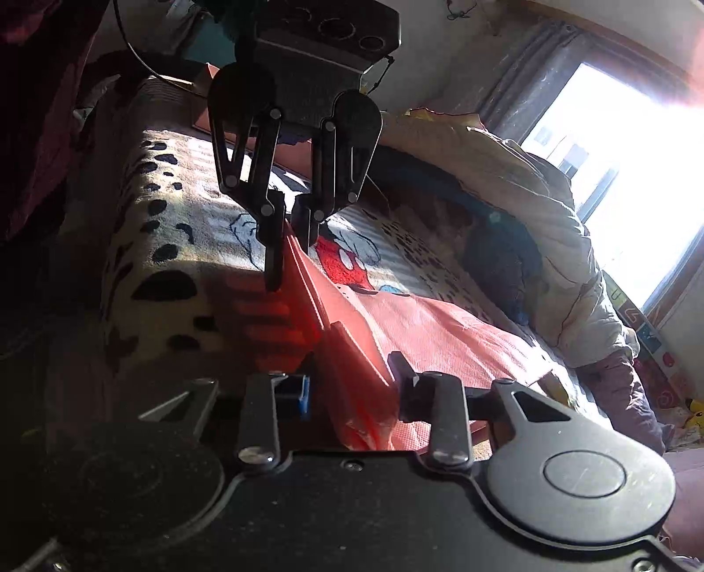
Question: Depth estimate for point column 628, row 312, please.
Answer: 49.4 in, roughly.

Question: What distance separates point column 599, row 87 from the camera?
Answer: Point column 599, row 87 sits about 57.3 in away.

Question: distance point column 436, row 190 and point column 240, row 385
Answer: roughly 27.5 in

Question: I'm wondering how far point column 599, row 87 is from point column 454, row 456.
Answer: Straight line: 101.9 in.

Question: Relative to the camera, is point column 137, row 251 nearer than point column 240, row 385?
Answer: No.

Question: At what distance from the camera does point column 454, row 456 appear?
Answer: 2.1 in from the camera.

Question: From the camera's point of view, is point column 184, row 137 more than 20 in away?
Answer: No.

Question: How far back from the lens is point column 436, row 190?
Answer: Maybe 29.1 in.

